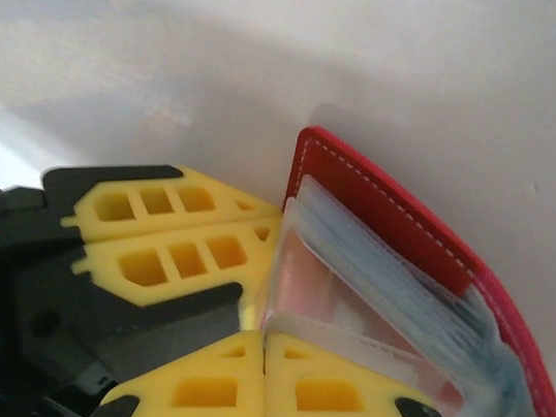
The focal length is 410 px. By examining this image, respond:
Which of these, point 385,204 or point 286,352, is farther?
point 385,204

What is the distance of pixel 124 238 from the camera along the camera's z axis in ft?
0.321

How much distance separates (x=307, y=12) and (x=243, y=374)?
9.0cm

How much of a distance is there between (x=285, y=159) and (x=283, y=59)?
0.030 meters

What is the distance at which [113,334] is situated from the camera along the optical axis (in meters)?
0.080

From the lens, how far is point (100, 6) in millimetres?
142

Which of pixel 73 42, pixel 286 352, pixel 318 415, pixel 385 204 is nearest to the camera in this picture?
pixel 318 415

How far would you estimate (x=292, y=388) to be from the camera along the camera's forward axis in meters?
0.067

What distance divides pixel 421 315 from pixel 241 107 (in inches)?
3.15

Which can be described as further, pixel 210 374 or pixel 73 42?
pixel 73 42

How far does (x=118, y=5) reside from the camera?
138 mm

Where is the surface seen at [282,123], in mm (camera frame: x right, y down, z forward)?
(1, -26, 124)

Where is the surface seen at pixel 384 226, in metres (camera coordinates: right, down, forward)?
(0.027, 0.005, 0.105)

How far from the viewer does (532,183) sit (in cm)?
9.7

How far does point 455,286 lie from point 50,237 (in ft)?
0.311

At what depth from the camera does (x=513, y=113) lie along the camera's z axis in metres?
0.094

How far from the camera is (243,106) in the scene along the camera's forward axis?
0.129 metres
